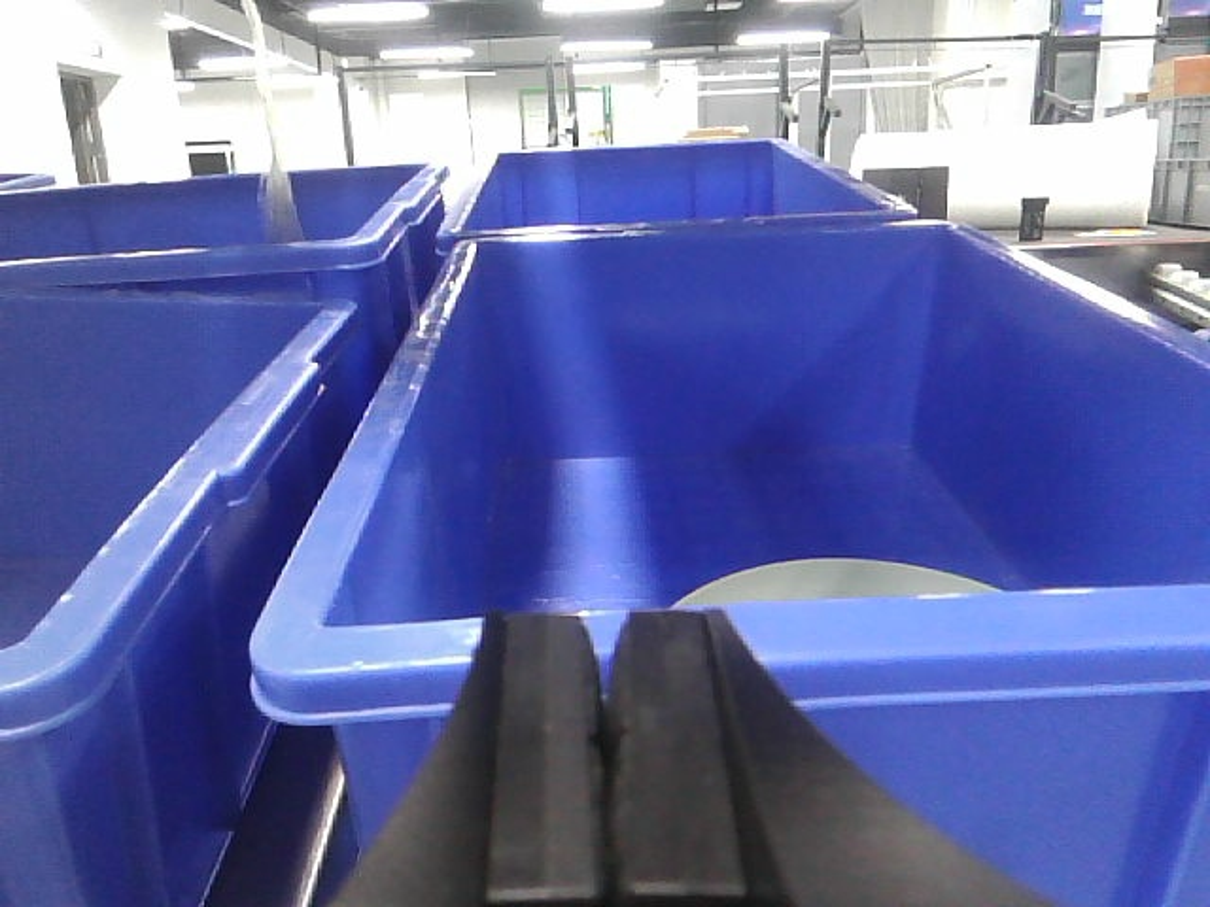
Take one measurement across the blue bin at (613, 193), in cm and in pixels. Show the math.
Real size ~ 34.0 cm
Opposite edges: (459, 205), (847, 175)
Size in pixels = sqrt((847 - 459)**2 + (205 - 175)**2) = 389 px
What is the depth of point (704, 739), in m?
0.088
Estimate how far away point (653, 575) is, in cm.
53.5
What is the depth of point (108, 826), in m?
0.255
